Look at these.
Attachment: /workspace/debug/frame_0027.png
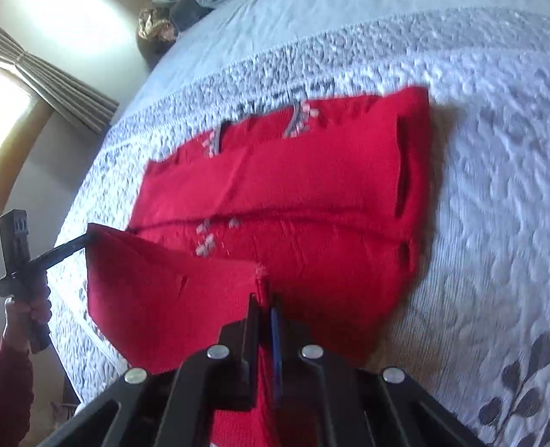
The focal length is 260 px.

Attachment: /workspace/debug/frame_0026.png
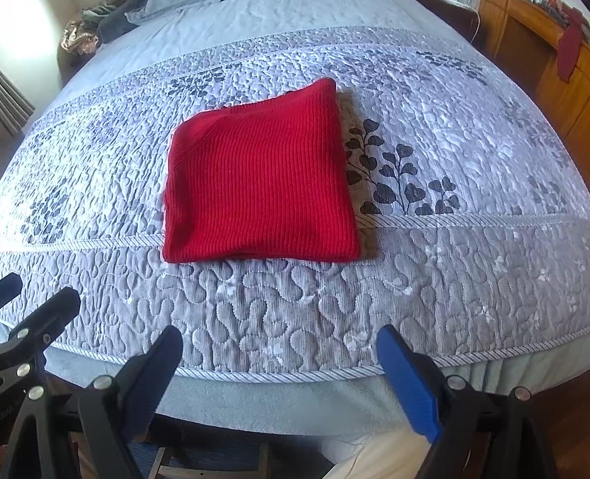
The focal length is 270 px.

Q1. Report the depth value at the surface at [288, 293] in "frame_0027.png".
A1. 0.217 metres

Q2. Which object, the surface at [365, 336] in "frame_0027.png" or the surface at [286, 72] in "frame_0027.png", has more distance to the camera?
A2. the surface at [286, 72] in "frame_0027.png"

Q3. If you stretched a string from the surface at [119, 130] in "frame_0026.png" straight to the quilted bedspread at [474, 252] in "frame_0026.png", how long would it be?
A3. 0.679 metres

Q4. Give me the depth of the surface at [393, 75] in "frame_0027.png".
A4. 0.264 metres

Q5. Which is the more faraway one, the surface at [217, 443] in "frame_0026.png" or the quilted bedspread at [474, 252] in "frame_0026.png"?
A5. the surface at [217, 443] in "frame_0026.png"

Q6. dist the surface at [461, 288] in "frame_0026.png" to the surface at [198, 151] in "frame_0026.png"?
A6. 0.337 metres

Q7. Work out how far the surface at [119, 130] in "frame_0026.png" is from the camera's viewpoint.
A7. 0.466 metres

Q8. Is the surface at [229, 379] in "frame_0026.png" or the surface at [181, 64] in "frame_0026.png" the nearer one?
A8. the surface at [229, 379] in "frame_0026.png"

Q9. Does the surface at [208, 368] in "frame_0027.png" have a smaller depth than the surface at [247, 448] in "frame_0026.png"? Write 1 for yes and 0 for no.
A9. 1

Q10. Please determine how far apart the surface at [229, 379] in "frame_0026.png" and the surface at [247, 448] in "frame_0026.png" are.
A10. 0.523 metres

